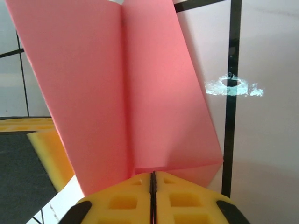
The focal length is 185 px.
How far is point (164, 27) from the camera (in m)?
0.088
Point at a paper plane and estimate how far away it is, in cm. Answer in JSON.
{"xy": [117, 93], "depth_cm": 10.3}
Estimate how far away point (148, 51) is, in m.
0.095
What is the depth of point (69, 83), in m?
0.083
